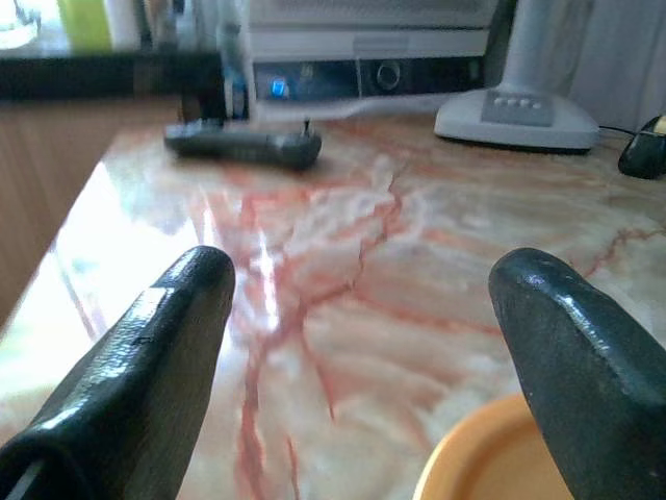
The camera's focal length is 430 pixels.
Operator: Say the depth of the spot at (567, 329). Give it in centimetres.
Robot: Roughly 7.2 centimetres.
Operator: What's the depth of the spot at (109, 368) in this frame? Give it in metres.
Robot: Roughly 0.061 metres from the viewpoint.
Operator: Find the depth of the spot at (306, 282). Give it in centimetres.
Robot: It's 30.5 centimetres away.
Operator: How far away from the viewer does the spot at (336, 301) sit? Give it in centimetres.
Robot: Approximately 28.5 centimetres.
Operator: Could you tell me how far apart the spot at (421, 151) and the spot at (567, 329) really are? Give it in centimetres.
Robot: They're about 55.4 centimetres apart.
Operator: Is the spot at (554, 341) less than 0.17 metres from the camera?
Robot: yes
